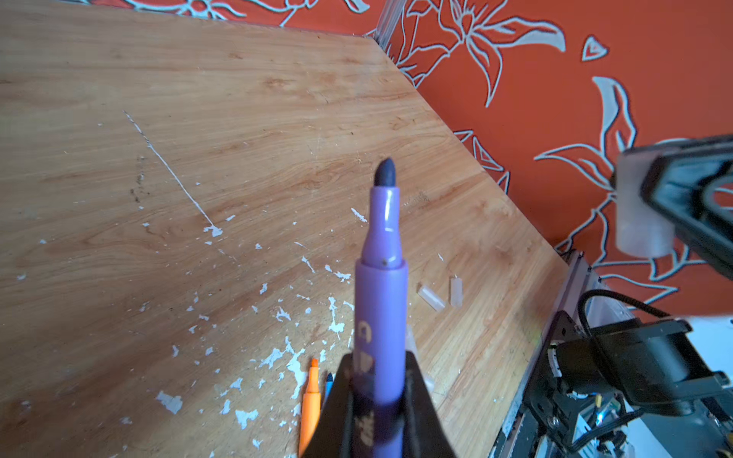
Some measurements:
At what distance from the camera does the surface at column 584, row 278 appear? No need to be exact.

0.54 m

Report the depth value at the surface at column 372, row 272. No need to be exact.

0.07 m

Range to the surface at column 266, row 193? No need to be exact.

0.32 m

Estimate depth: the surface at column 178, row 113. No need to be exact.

0.32 m

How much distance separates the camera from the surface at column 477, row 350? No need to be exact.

0.34 m

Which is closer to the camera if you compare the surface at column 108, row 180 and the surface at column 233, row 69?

The surface at column 108, row 180

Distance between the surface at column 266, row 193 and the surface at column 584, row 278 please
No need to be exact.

0.64 m

